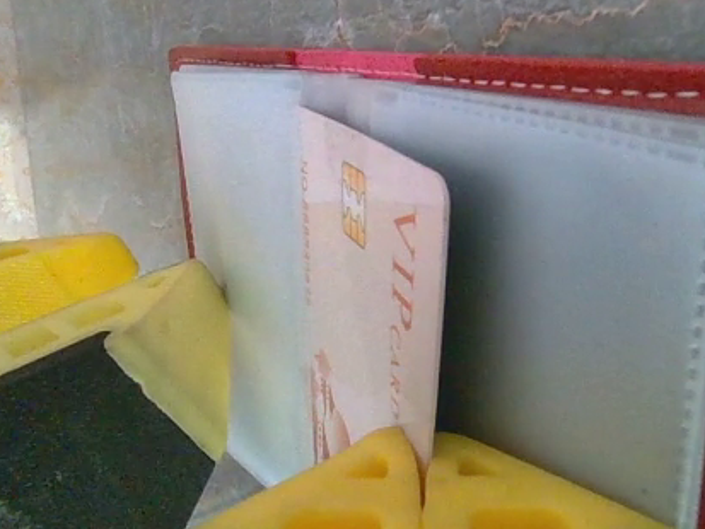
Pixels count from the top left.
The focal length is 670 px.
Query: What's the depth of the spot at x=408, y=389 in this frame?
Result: around 9.0 centimetres
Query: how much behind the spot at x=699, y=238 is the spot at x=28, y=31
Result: around 34.7 centimetres
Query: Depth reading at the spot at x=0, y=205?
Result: around 54.6 centimetres
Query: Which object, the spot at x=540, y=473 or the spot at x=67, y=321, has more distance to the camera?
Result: the spot at x=67, y=321
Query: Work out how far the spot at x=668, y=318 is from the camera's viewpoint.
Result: around 6.3 centimetres
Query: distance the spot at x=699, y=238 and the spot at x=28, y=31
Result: around 43.4 centimetres
